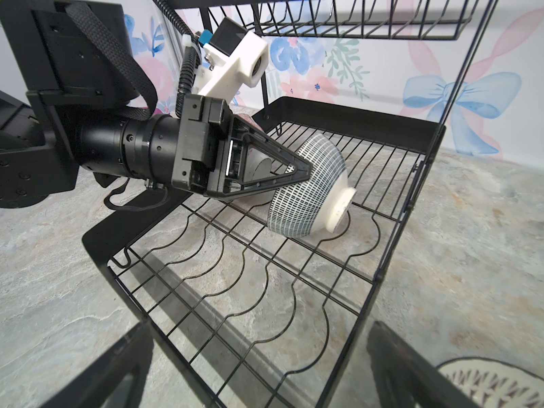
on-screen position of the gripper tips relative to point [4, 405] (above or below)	above
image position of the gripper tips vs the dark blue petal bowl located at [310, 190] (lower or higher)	lower
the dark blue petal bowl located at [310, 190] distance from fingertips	14.1 centimetres
